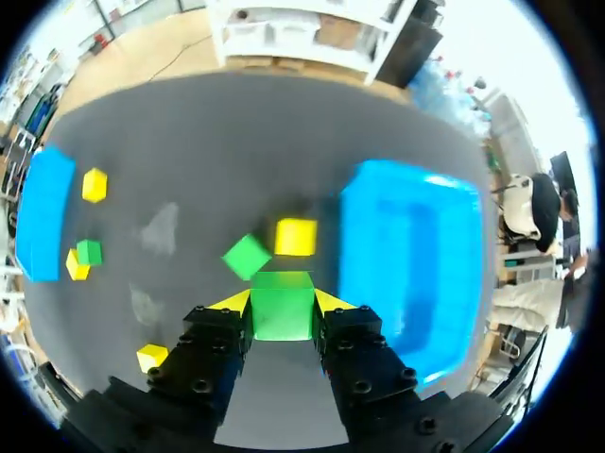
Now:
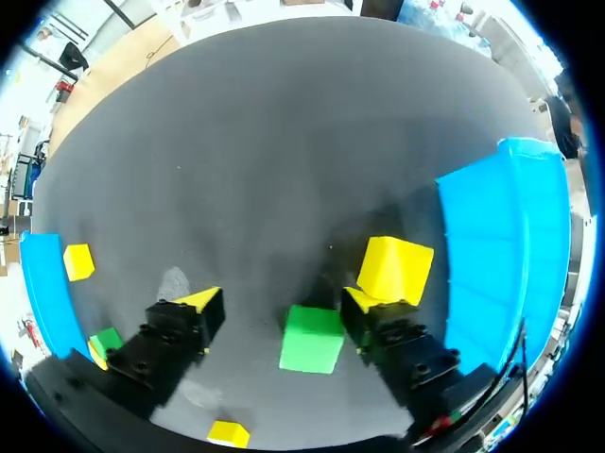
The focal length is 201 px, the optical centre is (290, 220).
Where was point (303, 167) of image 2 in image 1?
[261, 170]
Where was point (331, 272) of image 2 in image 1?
[259, 225]
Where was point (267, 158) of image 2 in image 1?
[245, 161]
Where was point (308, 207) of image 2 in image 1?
[257, 189]
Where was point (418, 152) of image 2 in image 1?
[330, 176]
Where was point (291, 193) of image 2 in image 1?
[251, 181]
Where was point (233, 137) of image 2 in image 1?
[231, 145]
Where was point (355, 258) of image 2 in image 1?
[275, 221]
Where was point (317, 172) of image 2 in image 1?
[267, 174]
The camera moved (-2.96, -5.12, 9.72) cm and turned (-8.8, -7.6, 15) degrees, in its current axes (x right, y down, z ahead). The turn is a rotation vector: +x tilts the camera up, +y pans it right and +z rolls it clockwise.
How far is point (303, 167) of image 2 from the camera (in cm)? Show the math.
In image 1: (261, 170)
Lens distortion: small
With the camera's turn undone = (261, 170) rotated by (8.8, 7.6, -15) degrees = (270, 143)
Disparity in x = 270 − 303 = -33 px
Pixels from centre = 270 − 290 = -20 px
Depth = (focal length × move right − pixels from centre × move ahead) / disparity = (201 × (-2.96) − (-20) × 9.72) / (-33) = (-594.96 − (-194.4)) / (-33) = -400.56 / (-33) = 12.1 cm
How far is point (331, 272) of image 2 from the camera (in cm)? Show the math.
In image 1: (259, 225)
Lens distortion: small
With the camera's turn undone = (259, 225) rotated by (8.8, 7.6, -15) degrees = (284, 199)
Disparity in y = 199 − 272 = -73 px
Pixels from centre = 199 − 220 = -21 px
Depth = (focal length × move down − pixels from centre × move ahead) / disparity = (201 × (-5.12) − (-21) × 9.72) / (-73) = (-1029.12 − (-204.12)) / (-73) = -825 / (-73) = 11.3 cm
